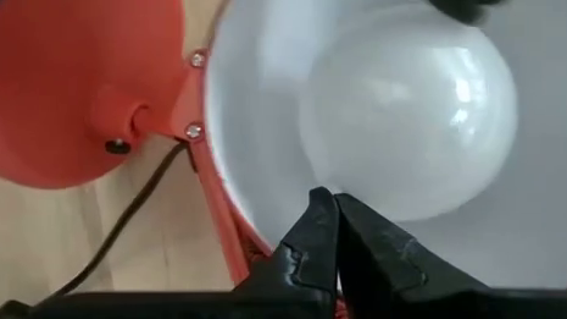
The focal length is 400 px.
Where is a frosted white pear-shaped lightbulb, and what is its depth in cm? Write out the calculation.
Location: (407, 103)
Edges: (317, 63), (504, 160)
Size in the image = √((504 − 317)² + (160 − 63)²) = 211 px
Real size ≈ 7.4 cm
Depth = focal length × real size ÷ size in the image = 400 × 7.4 ÷ 211 = 14.0 cm
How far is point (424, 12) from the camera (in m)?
0.14
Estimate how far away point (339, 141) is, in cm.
14.0
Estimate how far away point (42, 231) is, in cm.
26.2
